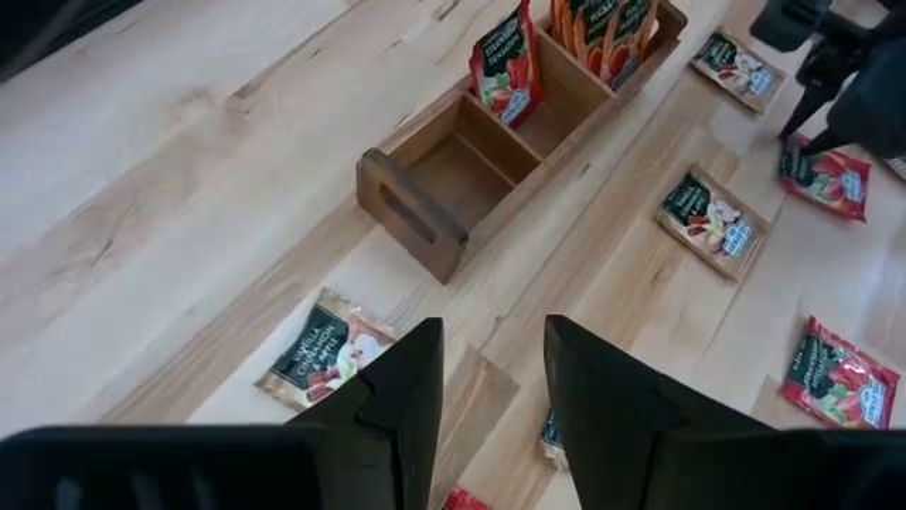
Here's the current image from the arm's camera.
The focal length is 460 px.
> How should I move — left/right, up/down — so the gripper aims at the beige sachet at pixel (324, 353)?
8.4 cm to the left; 8.0 cm down
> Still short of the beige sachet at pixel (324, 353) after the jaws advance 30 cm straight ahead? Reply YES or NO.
NO
